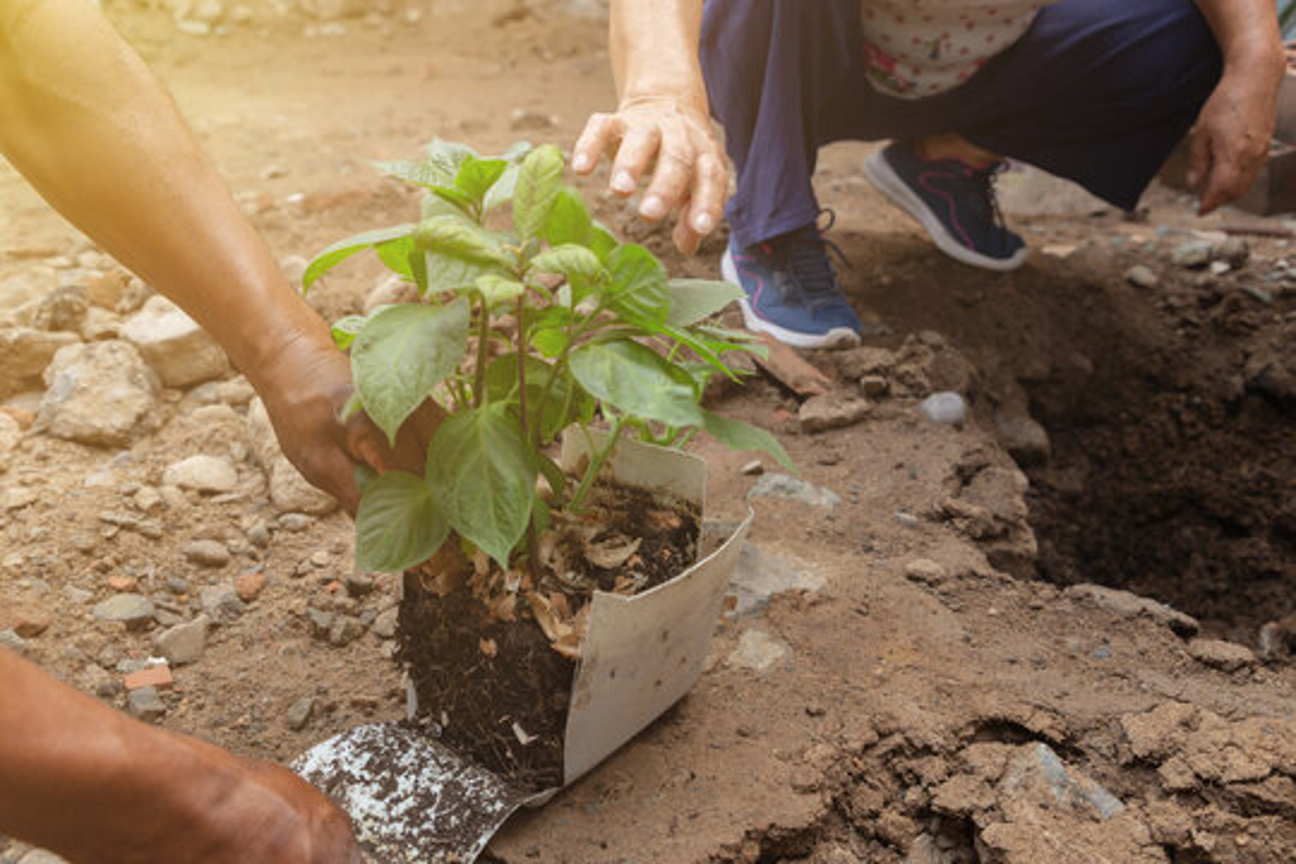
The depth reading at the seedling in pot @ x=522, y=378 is 82.1 centimetres.
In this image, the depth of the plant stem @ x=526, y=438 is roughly 83.7 centimetres.
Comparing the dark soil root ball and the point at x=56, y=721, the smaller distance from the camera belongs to the point at x=56, y=721.
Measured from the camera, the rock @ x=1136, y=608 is 107.2 centimetres away.
